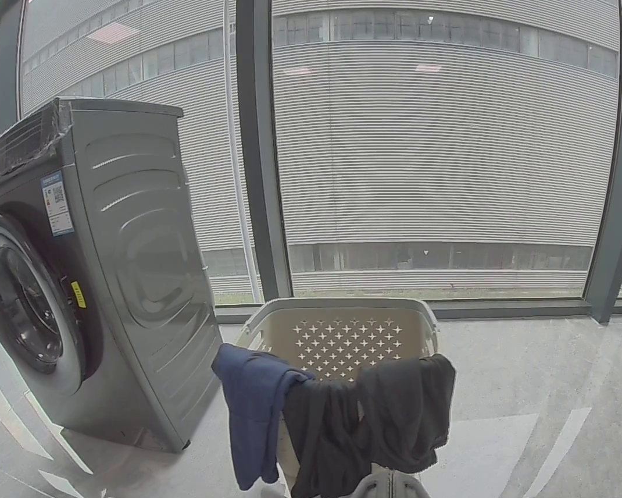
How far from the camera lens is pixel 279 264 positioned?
1229mm

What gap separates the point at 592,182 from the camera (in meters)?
0.967

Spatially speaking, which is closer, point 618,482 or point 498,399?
point 618,482

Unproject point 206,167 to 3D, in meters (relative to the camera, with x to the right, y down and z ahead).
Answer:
(-0.431, -0.338, 1.257)

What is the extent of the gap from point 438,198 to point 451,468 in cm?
95.9

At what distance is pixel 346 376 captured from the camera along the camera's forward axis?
2.403ft

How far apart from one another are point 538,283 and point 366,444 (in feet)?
3.949

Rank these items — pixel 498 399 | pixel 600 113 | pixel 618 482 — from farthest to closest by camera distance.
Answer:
pixel 600 113 > pixel 498 399 > pixel 618 482

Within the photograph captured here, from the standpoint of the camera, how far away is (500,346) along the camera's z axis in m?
0.942

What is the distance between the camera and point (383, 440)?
0.405 metres

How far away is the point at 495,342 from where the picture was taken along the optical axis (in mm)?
969

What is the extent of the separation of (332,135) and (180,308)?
80.0cm

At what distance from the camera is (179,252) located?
0.815 metres

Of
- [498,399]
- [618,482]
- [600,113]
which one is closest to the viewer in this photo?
[618,482]

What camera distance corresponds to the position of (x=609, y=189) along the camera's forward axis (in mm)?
941

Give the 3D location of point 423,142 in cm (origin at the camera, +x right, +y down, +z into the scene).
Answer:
(40.6, -41.7, 109.3)

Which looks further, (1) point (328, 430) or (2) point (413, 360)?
(1) point (328, 430)

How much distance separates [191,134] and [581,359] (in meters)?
1.748

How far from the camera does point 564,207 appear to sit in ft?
3.371

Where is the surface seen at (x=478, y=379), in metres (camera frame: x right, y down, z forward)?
(0.527, 0.404, 0.800)

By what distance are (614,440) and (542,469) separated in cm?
27.0

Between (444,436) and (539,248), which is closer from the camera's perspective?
(444,436)

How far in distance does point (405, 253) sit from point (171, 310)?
895mm
